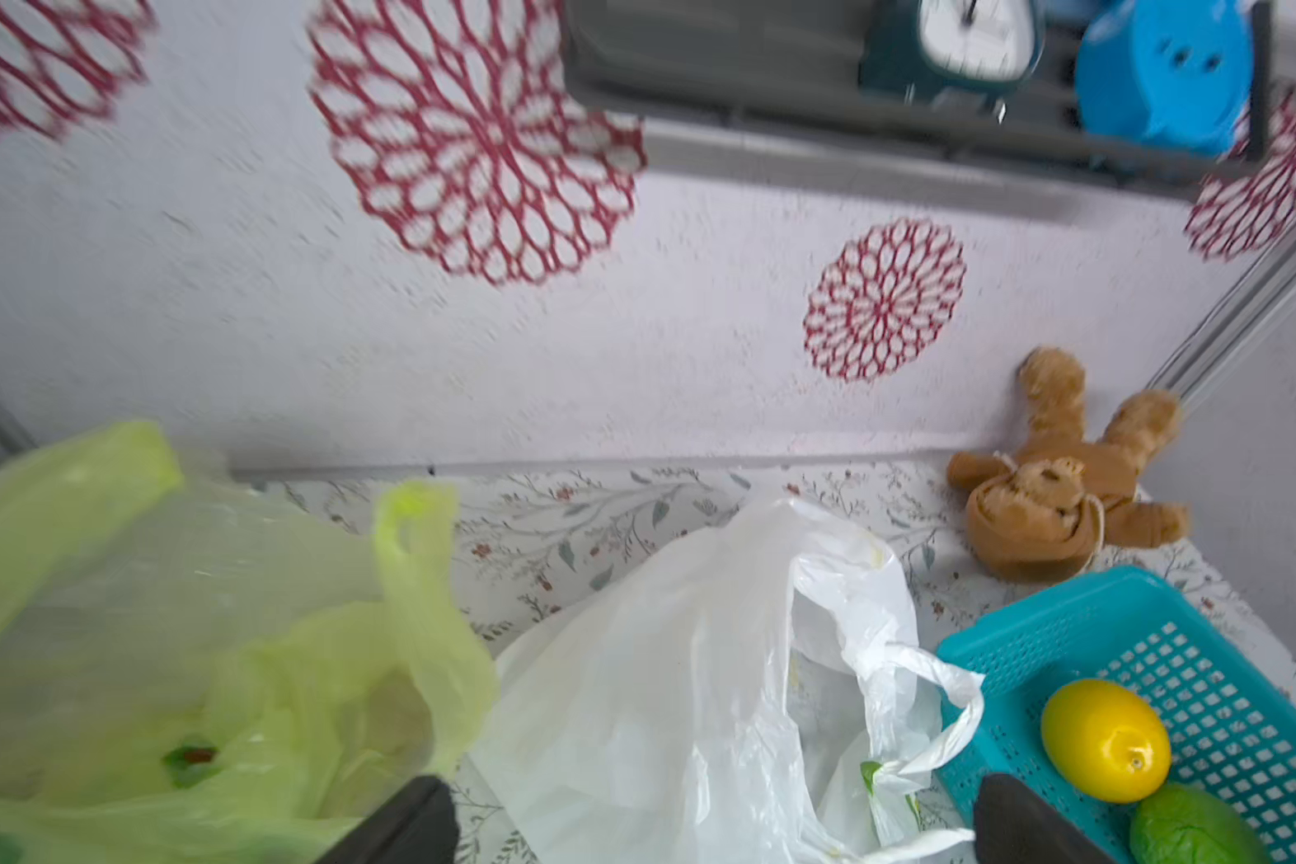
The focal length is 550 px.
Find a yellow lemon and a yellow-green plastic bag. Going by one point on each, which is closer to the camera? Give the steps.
Yellow lemon: pixel (1103, 733), depth ≈ 40.7 cm
Yellow-green plastic bag: pixel (234, 664), depth ≈ 28.0 cm
Depths: 28.0 < 40.7
Closer: yellow-green plastic bag
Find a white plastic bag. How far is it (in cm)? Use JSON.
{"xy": [762, 723], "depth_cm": 25.8}
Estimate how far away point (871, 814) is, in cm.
32.2
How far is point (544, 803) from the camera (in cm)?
34.1
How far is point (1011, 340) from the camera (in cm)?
61.5
